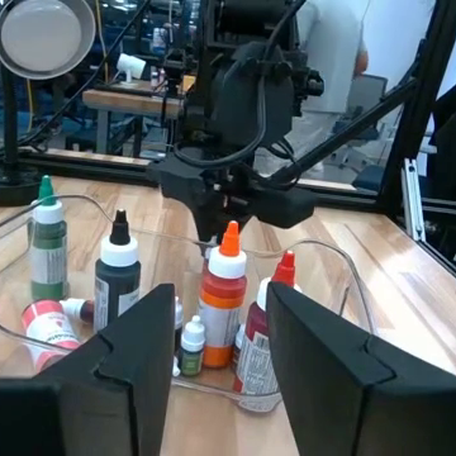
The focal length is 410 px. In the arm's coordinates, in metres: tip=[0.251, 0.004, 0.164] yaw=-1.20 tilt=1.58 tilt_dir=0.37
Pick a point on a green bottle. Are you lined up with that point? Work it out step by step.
Green bottle: pixel (50, 229)
Going straight down, the gripper lands: below the picture
Gap right in the picture ≈ -0.123 m
Gap up in the picture ≈ 0.246 m
Picture right, in the arm's axes = (cos(yaw), sin(yaw)) = (cos(-1.20), sin(-1.20)) = (0.362, -0.932)
Picture up, in the arm's axes = (-sin(yaw), cos(yaw)) = (0.932, 0.362)
Move = gap right × picture right + gap up × picture up = -0.123 × (0.362, -0.932) + 0.246 × (0.932, 0.362) = (0.185, 0.204) m
New position = tip + move = (0.251, 0.004) + (0.185, 0.204) = (0.436, 0.208) m
Distance to move = √(0.185² + 0.204²) = 0.275 m
Lined up (within 0.02 m)? 0.275 ≥ 0.02, so no
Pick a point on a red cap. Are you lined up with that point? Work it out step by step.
Red cap: pixel (286, 270)
Going straight down, the gripper lands: below the picture
Gap right in the picture ≈ 0.062 m
Gap up in the picture ≈ 0.148 m
Picture right, in the arm's axes = (cos(yaw), sin(yaw)) = (cos(-1.20), sin(-1.20)) = (0.362, -0.932)
Picture up, in the arm's axes = (-sin(yaw), cos(yaw)) = (0.932, 0.362)
Move = gap right × picture right + gap up × picture up = 0.062 × (0.362, -0.932) + 0.148 × (0.932, 0.362) = (0.160, -0.004) m
New position = tip + move = (0.251, 0.004) + (0.160, -0.004) = (0.411, 0.000) m
Distance to move = √(0.160² + (-0.004)²) = 0.160 m
Lined up (within 0.02 m)? 0.160 ≥ 0.02, so no
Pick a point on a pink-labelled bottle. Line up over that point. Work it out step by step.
Pink-labelled bottle: pixel (255, 380)
Going straight down, the gripper lands: below the picture
Gap right in the picture ≈ 0.056 m
Gap up in the picture ≈ 0.146 m
Picture right, in the arm's axes = (cos(yaw), sin(yaw)) = (cos(-1.20), sin(-1.20)) = (0.362, -0.932)
Picture up, in the arm's axes = (-sin(yaw), cos(yaw)) = (0.932, 0.362)
Move = gap right × picture right + gap up × picture up = 0.056 × (0.362, -0.932) + 0.146 × (0.932, 0.362) = (0.156, 0.001) m
New position = tip + move = (0.251, 0.004) + (0.156, 0.001) = (0.407, 0.005) m
Distance to move = √(0.156² + 0.001²) = 0.156 m
Already lined up (within 0.02 m)? 0.156 ≥ 0.02, so no
